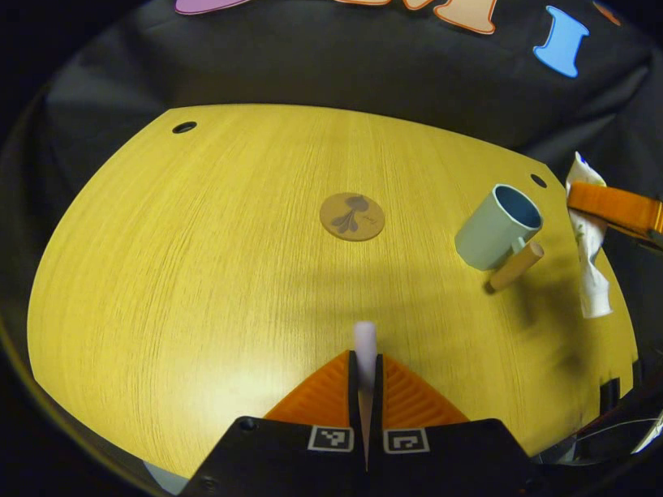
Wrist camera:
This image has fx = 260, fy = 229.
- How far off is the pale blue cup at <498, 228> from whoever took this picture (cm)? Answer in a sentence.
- The pale blue cup at <498, 228> has a depth from the camera of 22.7 cm.
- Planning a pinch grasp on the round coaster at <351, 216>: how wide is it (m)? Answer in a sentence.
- From the image, the width of the round coaster at <351, 216> is estimated at 0.073 m.
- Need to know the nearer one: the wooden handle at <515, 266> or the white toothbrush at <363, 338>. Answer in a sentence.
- Between the wooden handle at <515, 266> and the white toothbrush at <363, 338>, the one closer to the camera is the white toothbrush.
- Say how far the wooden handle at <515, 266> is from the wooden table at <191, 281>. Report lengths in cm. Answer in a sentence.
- The estimated distance from the wooden table at <191, 281> to the wooden handle at <515, 266> is 29.6 cm.
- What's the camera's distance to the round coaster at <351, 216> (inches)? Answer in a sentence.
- Along the camera's viewing axis, the round coaster at <351, 216> is 11.0 in out.
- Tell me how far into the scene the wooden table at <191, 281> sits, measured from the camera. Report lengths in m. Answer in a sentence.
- Measured from the camera, the wooden table at <191, 281> is 0.193 m away.
